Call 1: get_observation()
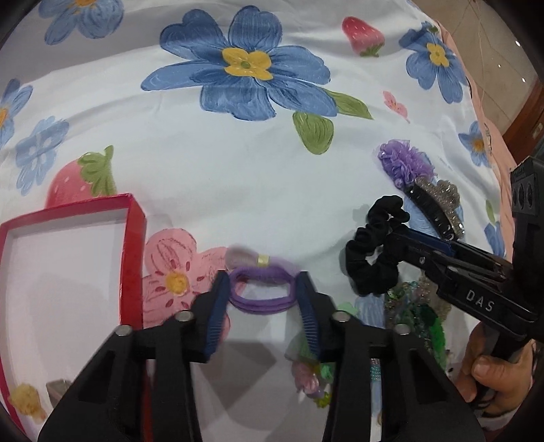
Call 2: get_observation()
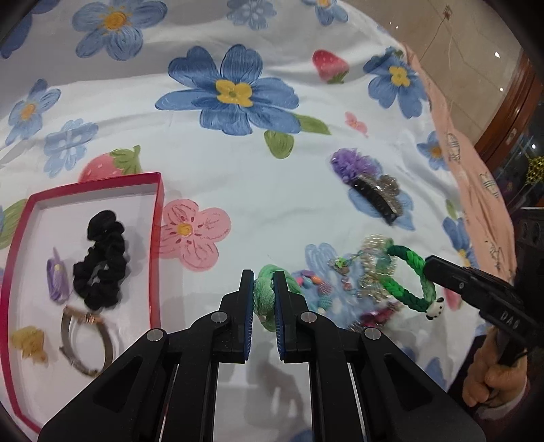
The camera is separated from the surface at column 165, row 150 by twenty-four centimetres.
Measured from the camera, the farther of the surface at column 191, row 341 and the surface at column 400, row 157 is the surface at column 400, row 157.
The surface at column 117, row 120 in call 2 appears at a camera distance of twenty-four centimetres.
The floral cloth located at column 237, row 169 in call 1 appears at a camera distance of seventeen centimetres.
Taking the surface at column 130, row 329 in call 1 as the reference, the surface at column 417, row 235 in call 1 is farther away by seven centimetres.
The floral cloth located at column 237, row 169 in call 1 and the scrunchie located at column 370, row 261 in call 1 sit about thirteen centimetres from each other.
